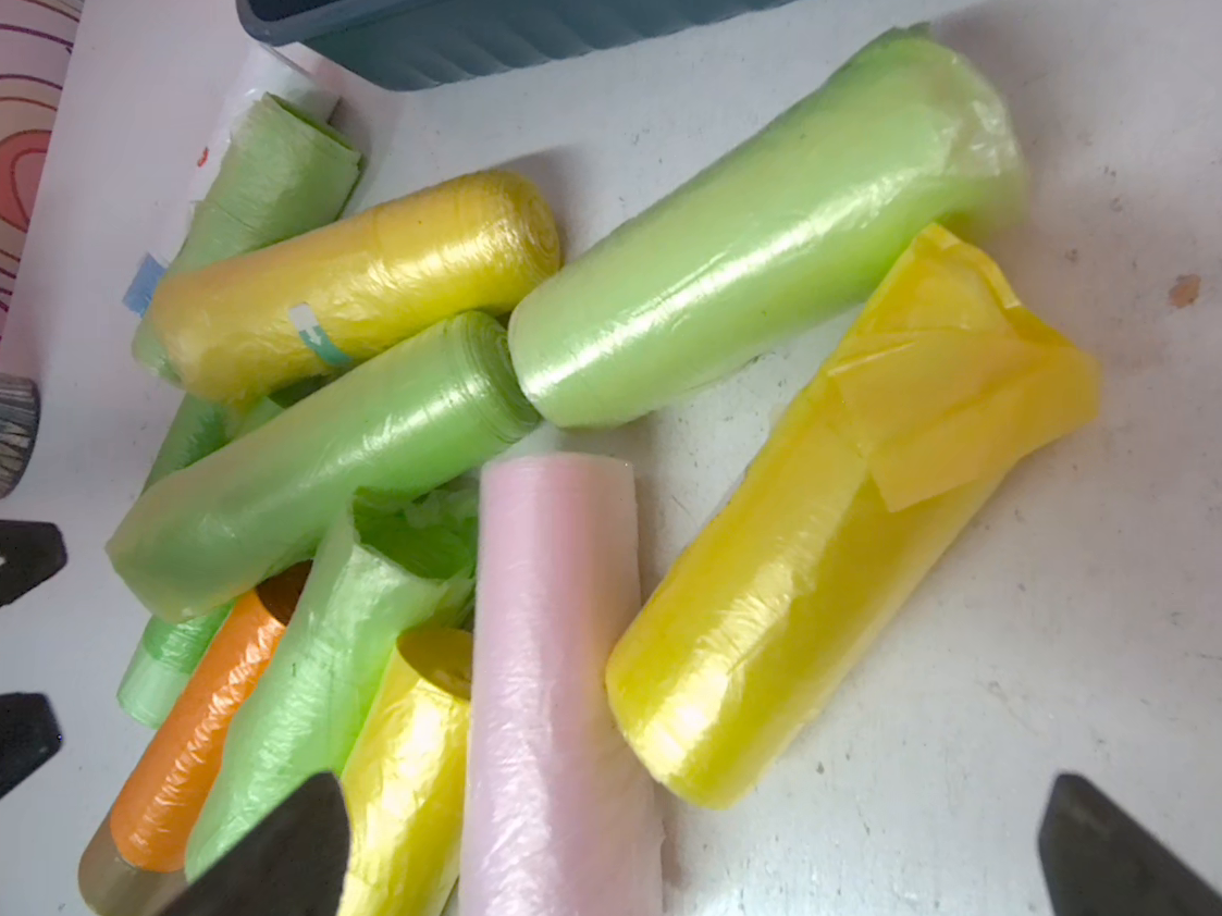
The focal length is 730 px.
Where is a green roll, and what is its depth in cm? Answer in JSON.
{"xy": [781, 233], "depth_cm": 19.8}
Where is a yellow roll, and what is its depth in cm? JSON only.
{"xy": [949, 383], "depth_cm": 16.4}
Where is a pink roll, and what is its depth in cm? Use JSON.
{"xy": [565, 818], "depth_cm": 19.6}
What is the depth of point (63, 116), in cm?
62.9
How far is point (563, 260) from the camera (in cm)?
29.3
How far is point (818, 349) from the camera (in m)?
0.227
